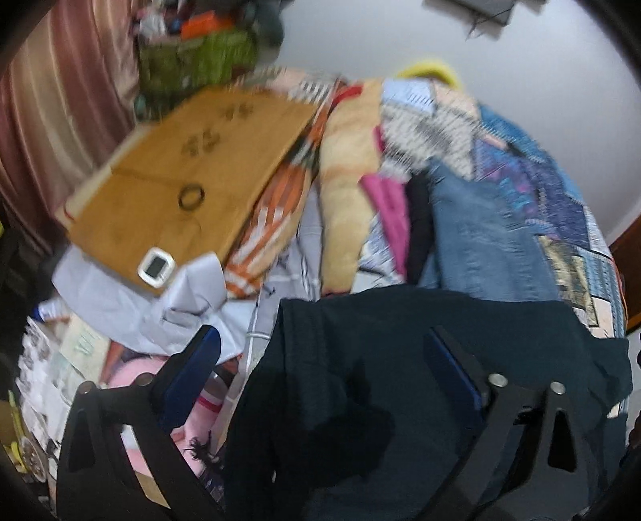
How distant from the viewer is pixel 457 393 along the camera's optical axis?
7.0 centimetres

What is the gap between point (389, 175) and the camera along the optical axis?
0.327m

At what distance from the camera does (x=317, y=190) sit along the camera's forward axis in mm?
390

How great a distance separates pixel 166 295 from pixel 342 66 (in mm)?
1406

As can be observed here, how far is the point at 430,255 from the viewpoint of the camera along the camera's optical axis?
0.856ft

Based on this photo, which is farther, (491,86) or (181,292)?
(491,86)

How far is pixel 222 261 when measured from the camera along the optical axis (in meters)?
0.280

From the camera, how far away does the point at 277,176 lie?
0.396 metres

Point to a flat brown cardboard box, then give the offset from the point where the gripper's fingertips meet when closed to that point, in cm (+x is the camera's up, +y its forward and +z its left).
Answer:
(180, 188), offset (13.9, 18.9, 21.3)

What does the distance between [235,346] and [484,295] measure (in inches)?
11.40

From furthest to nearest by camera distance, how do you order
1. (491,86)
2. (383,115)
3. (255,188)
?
(491,86) > (383,115) > (255,188)

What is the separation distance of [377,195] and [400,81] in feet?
1.410

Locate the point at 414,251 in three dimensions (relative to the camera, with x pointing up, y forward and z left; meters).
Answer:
(0.007, 0.279, -0.110)

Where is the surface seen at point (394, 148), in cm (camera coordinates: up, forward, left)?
(17.8, 36.3, -11.8)

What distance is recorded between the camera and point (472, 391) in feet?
0.199

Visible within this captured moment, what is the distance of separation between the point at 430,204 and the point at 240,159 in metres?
0.296

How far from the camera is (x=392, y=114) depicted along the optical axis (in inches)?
16.48

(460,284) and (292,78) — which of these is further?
(292,78)
